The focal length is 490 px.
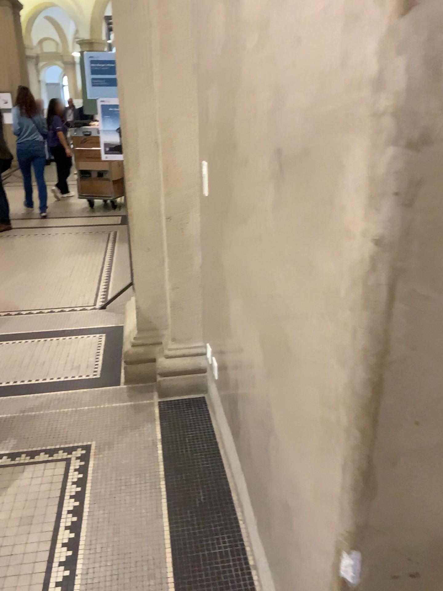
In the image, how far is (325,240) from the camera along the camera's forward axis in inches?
31.5

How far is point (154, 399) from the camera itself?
263cm

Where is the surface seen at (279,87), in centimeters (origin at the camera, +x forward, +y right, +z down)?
(101, 12, -42)

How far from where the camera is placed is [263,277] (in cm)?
126

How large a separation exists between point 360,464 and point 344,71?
0.58 m

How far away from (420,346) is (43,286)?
13.4 ft

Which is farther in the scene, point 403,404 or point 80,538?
point 80,538

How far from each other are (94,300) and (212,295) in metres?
2.05

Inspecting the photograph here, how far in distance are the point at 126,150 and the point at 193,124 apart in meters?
0.41

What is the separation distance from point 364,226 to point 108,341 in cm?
279

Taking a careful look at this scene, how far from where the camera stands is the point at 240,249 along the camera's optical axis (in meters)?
1.53

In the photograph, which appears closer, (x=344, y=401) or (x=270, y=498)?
(x=344, y=401)

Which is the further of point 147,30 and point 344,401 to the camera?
point 147,30

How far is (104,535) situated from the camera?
1.79 metres

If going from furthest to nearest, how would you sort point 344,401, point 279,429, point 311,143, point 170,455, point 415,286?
point 170,455, point 279,429, point 311,143, point 344,401, point 415,286

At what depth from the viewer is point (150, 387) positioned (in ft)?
8.93

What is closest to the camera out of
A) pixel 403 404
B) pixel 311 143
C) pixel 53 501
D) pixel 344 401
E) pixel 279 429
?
pixel 403 404

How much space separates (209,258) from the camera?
2.19 m

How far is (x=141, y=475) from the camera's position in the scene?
2086 mm

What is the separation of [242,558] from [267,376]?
801 millimetres

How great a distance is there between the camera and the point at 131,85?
2.34 m

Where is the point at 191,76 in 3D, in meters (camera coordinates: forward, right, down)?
(2.18, -0.14, -0.96)

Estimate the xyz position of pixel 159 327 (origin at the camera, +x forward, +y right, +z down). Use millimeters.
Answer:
(2711, -348, 187)
